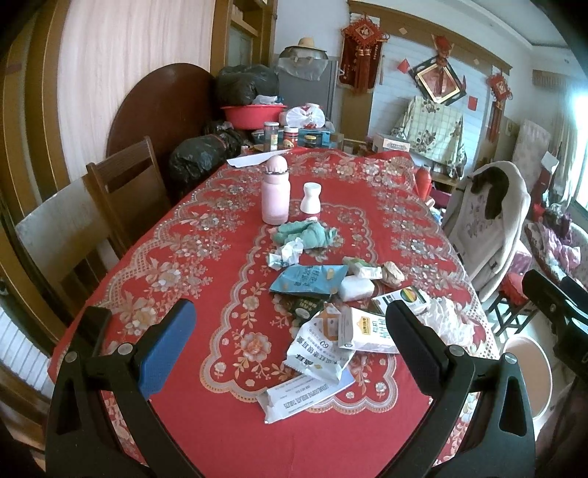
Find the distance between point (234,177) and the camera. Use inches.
about 32.2 in

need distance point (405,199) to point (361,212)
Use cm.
about 26.3 cm

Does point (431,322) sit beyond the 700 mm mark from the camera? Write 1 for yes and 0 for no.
0

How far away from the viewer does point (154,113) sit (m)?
about 0.938 m

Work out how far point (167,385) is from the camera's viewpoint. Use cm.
about 23.1 cm

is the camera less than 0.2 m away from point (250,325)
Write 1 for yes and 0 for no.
0

